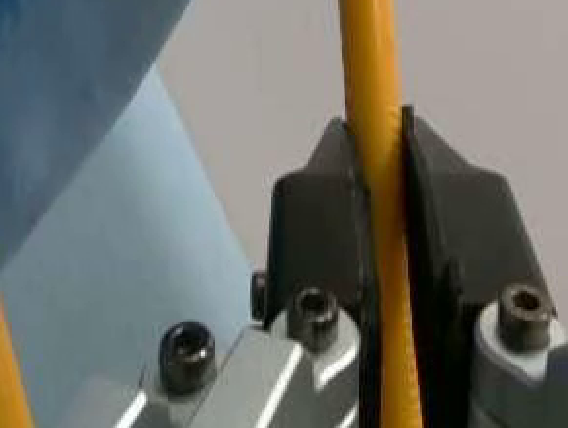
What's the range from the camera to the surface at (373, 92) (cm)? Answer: Roughly 12.6 cm from the viewpoint.
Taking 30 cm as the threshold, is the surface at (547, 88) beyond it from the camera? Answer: Yes
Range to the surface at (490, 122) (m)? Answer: Close to 0.539 m.
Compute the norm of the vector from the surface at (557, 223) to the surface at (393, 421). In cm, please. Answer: That's roughly 46.8 cm.
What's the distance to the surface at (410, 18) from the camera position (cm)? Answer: Looks like 53.8 cm.
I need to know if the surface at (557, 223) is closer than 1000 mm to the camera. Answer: Yes
